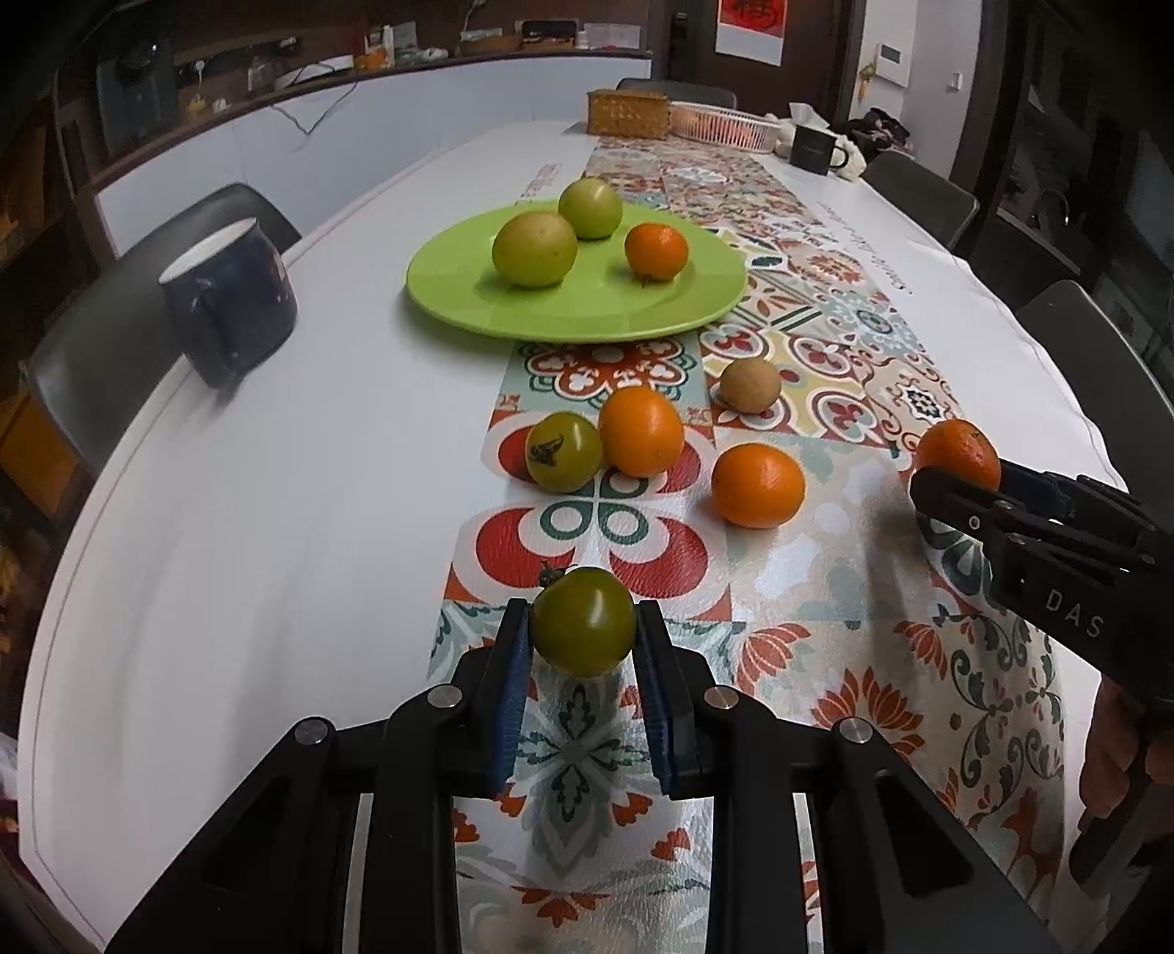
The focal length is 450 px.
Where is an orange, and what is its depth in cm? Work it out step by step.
Location: (642, 432)
Endpoints: (631, 386), (651, 475)
Size in the image = √((651 - 631)² + (475 - 386)²) = 91 px
Actual size ≈ 3.5 cm
Depth = focal length × actual size / size in the image = 450 × 3.5 / 91 = 17.3 cm
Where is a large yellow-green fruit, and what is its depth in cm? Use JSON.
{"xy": [536, 246], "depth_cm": 22.5}
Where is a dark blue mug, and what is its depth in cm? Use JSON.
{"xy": [230, 296], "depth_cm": 18.6}
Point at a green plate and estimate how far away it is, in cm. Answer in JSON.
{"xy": [601, 303], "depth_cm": 24.7}
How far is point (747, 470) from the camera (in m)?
0.149
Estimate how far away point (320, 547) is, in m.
0.159
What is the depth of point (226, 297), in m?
0.185
